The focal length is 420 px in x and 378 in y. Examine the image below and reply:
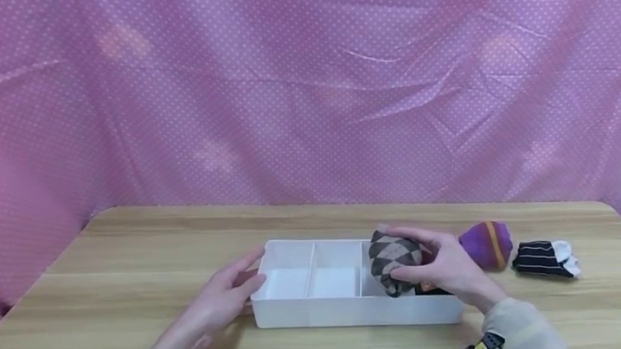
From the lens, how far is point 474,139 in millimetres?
724

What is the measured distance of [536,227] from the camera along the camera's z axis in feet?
2.446

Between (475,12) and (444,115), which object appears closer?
(475,12)

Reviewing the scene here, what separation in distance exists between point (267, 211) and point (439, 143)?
0.370 m

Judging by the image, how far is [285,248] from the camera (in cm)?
67.2

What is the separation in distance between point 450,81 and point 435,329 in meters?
0.428

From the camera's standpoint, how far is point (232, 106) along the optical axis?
0.740 meters

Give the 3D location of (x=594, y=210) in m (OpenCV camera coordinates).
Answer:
(0.562, 0.082, 0.753)

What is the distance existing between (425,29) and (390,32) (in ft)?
0.182

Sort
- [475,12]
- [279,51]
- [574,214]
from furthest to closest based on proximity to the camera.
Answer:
[574,214] > [279,51] > [475,12]

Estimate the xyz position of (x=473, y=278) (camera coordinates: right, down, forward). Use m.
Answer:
(0.196, 0.140, 0.490)

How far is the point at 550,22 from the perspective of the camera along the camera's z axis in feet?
1.891

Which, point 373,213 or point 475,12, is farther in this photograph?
point 373,213

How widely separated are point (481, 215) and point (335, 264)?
1.091 feet

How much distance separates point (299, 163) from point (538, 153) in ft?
1.501

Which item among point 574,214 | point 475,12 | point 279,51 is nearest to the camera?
point 475,12

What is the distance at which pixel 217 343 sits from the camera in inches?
24.05

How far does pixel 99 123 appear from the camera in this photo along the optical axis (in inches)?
30.83

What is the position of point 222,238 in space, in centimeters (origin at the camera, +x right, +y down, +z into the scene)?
(-15.2, 12.4, 79.2)

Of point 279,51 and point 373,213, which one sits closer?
point 279,51

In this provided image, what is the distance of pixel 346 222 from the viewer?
0.800 meters

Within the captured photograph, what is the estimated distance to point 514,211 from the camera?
78.9 centimetres

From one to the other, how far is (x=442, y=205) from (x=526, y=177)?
179 mm
